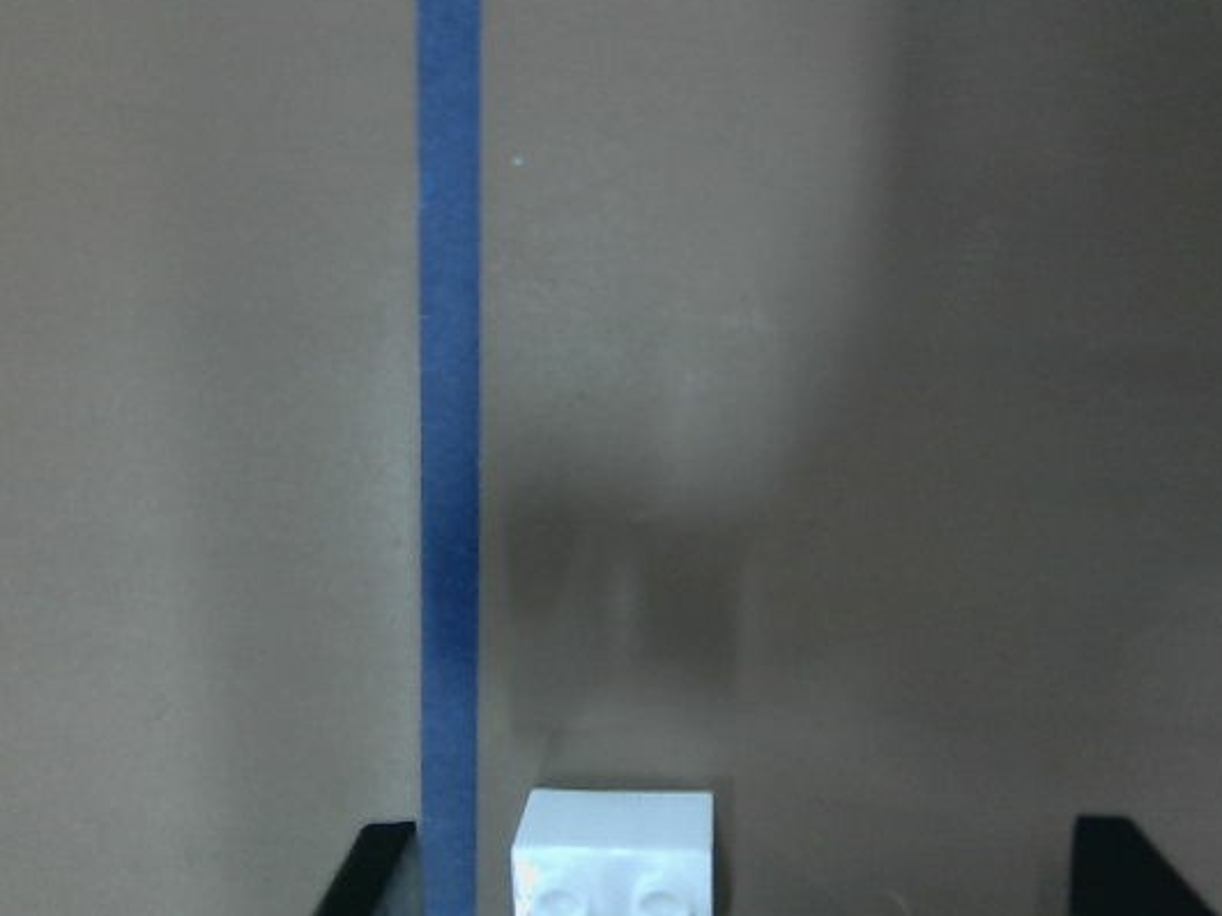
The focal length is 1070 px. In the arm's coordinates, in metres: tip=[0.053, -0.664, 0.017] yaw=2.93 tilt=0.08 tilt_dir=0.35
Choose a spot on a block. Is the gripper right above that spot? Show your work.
Block: pixel (611, 896)
Going straight down, the gripper lands at: (750, 754)
Error right in the picture ≈ -0.023 m
Error up in the picture ≈ -0.017 m
Picture right, in the arm's axes = (cos(yaw), sin(yaw)) = (cos(2.93), sin(2.93)) = (-0.978, 0.210)
Picture up, in the arm's axes = (-sin(yaw), cos(yaw)) = (-0.210, -0.978)
Move = error right * picture right + error up * picture up = -0.023 * (-0.978, 0.210) + (-0.017) * (-0.210, -0.978) = (0.026, 0.012) m
Goal = tip + move = (0.053, -0.664) + (0.026, 0.012) = (0.079, -0.652) m
Distance to move = sqrt(0.026^2 + 0.012^2) = 0.029 m
Lined up (within 0.02 m)? 0.029 >= 0.02, so no
